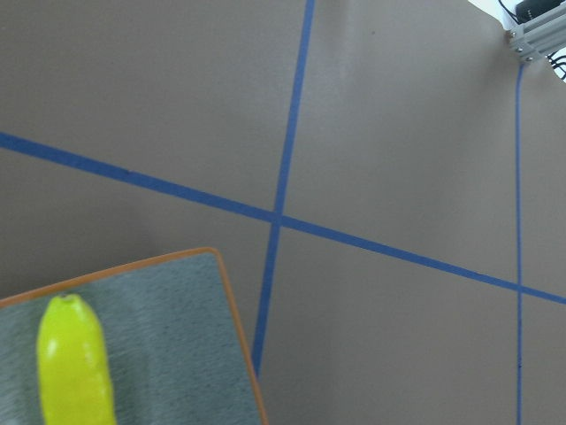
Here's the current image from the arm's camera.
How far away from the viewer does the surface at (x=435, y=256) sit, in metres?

0.487

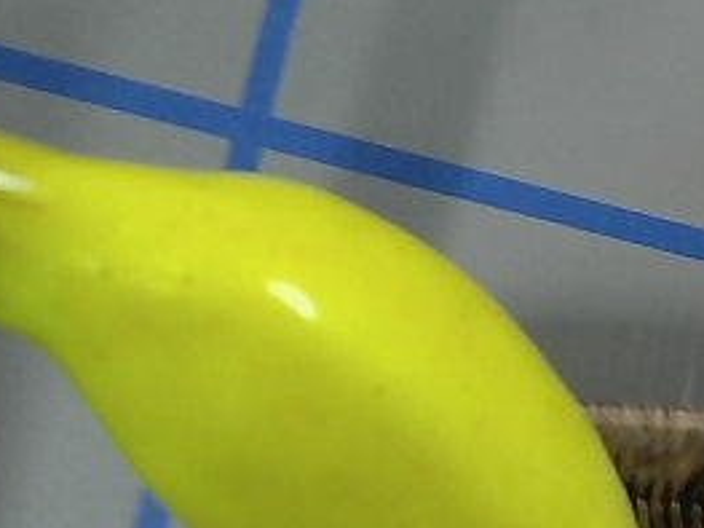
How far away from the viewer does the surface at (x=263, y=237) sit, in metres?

0.118

